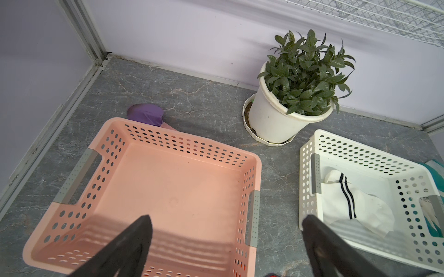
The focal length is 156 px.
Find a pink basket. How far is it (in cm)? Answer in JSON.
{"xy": [168, 192], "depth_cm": 32.3}
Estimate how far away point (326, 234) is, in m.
0.077
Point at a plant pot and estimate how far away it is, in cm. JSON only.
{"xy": [271, 120], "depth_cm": 34.4}
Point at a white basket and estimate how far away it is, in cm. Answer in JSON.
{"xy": [360, 153], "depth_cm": 40.4}
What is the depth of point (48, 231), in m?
0.210
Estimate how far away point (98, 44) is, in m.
0.452
